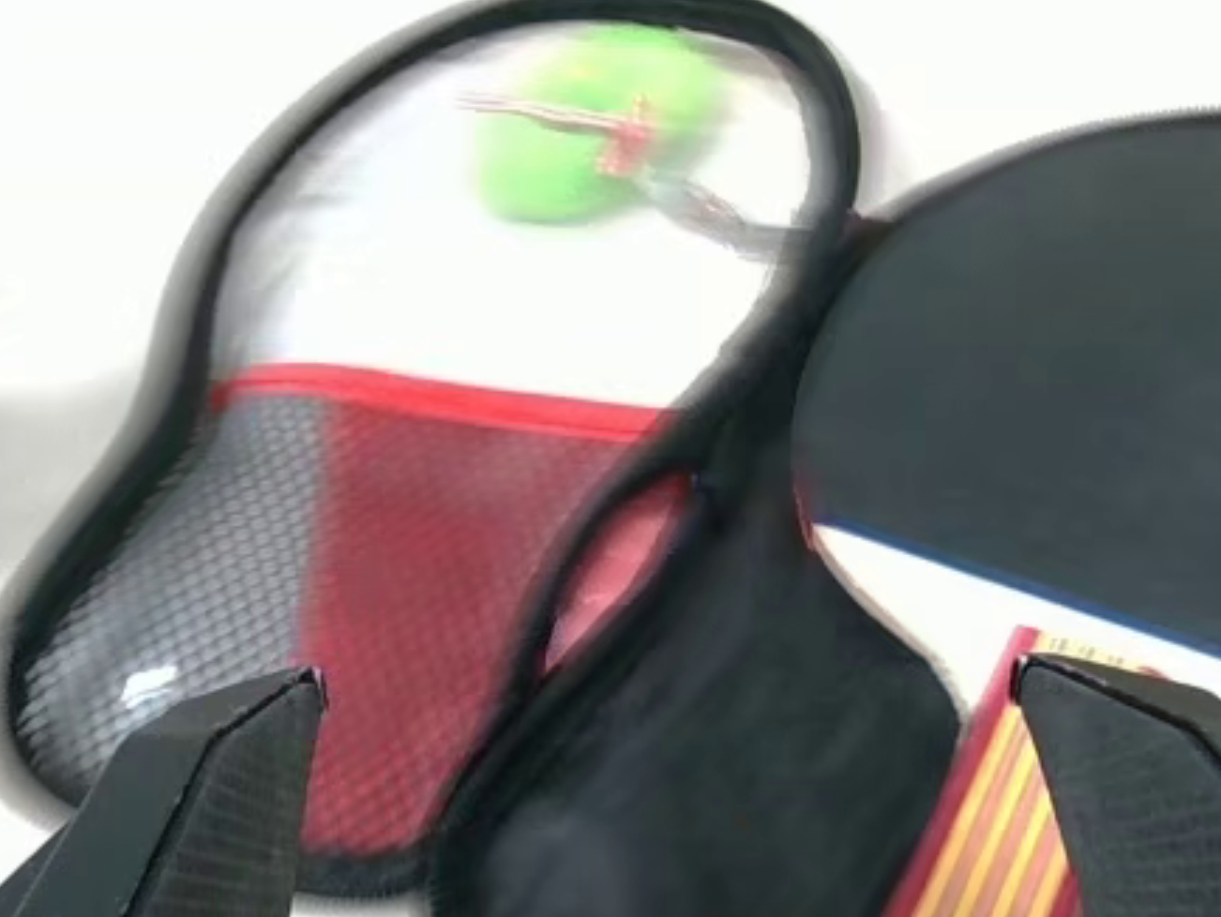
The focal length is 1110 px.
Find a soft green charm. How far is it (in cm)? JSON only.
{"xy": [625, 99], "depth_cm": 28.7}
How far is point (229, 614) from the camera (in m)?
0.228
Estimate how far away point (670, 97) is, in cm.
28.5
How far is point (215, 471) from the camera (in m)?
0.250
